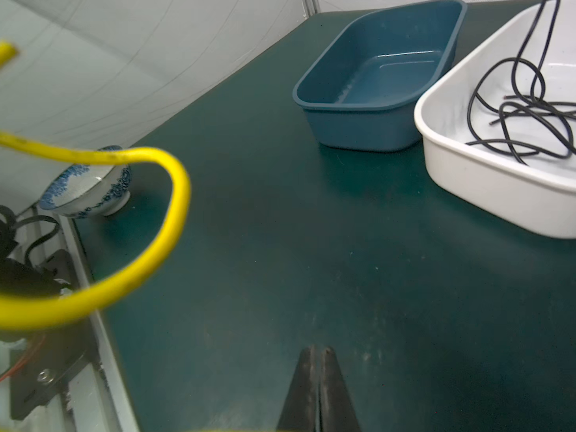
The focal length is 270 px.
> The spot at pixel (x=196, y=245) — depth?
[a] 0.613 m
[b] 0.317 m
b
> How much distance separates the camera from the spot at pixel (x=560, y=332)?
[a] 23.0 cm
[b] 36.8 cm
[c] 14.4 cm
c
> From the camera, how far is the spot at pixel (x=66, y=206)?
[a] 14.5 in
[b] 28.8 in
a
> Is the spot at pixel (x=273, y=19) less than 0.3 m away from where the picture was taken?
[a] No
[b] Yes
a
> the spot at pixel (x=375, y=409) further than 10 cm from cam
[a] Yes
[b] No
a
